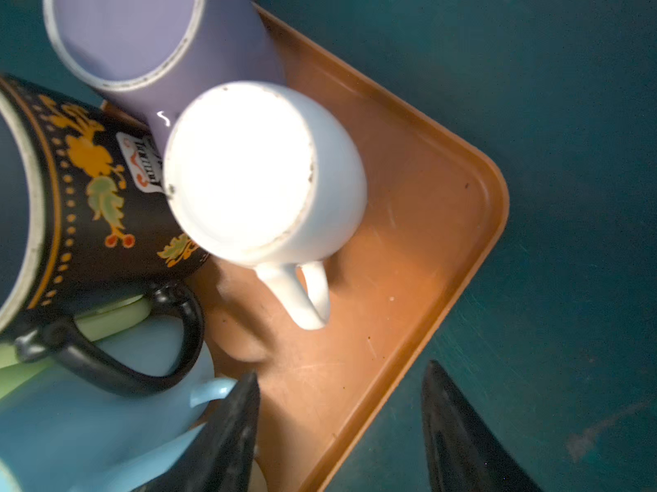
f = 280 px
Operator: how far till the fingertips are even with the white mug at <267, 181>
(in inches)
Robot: It's 0.8 inches.
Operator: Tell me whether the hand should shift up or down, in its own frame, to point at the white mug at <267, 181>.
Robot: Go up.
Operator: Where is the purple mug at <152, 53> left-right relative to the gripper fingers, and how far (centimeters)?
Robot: It's 7.1 centimeters left.
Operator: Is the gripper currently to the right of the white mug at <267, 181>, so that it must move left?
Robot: yep
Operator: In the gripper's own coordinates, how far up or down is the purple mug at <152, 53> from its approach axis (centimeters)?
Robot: Move 9.7 centimeters up.
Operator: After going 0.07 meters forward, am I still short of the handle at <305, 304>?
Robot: nope
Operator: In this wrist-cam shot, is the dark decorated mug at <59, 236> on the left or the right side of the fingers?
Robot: Easy: left.
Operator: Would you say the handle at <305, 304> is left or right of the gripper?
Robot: For the handle at <305, 304>, it's left.
